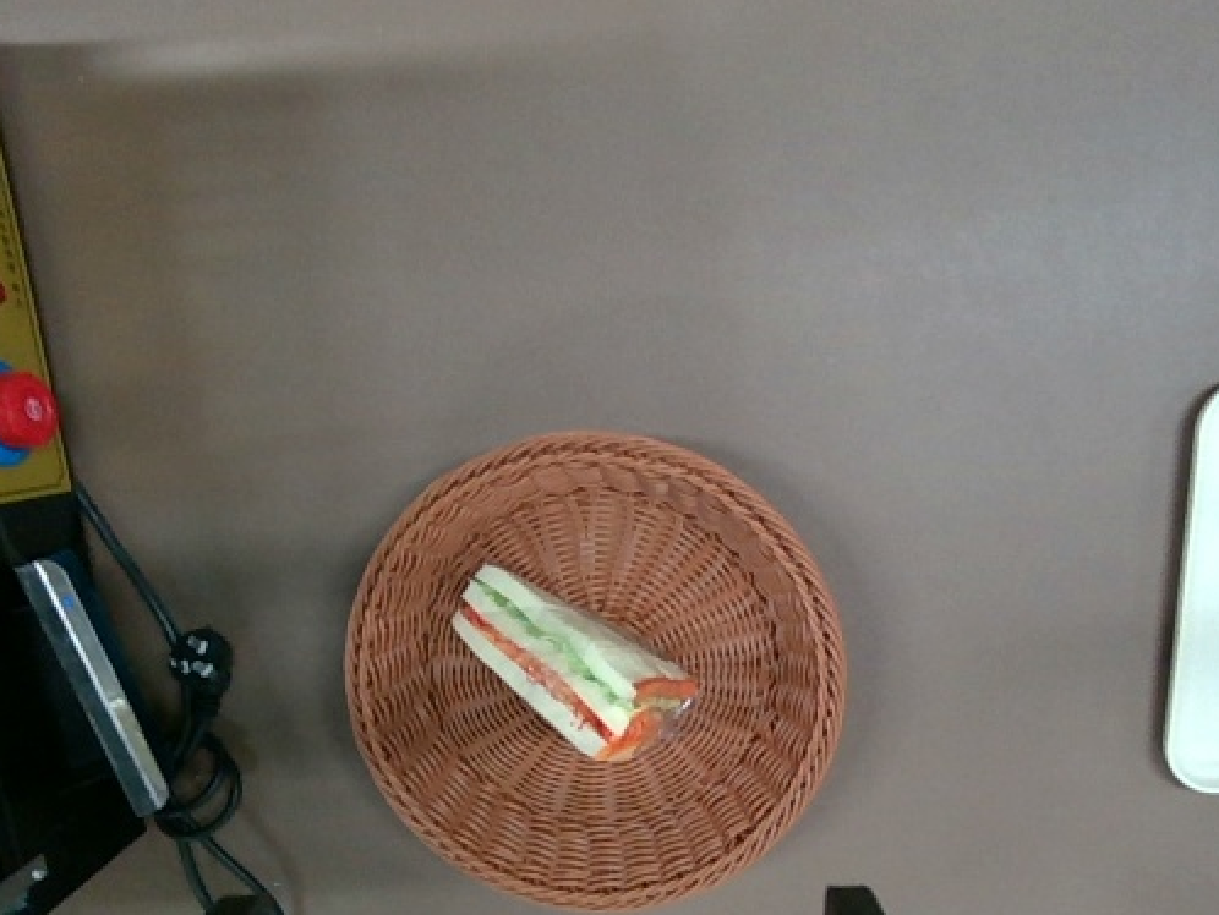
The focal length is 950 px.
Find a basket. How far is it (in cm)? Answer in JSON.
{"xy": [740, 537], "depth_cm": 56.2}
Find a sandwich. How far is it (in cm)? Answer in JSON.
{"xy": [571, 661], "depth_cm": 50.6}
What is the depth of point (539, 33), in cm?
53.5
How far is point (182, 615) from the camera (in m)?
0.612
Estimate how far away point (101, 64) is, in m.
0.543
